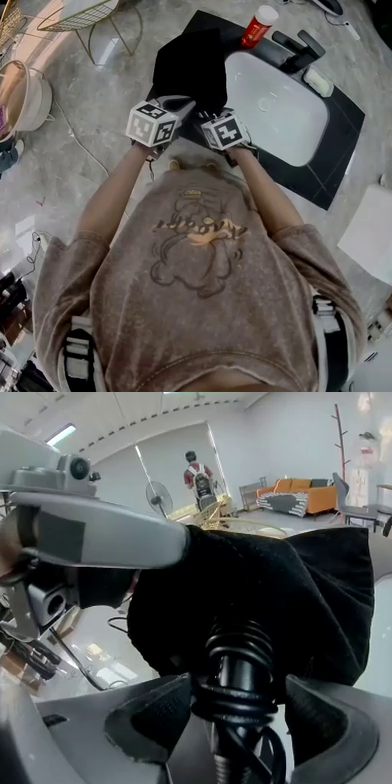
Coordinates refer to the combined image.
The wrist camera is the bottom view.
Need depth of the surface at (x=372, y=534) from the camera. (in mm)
Around 183 mm
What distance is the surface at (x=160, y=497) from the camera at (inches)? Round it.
Around 126 in
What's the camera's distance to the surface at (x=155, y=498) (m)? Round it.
Around 3.21 m
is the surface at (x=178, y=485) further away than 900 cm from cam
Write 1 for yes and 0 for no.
0
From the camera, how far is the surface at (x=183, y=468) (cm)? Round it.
Around 343 cm
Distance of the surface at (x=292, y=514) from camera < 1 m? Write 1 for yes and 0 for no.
0
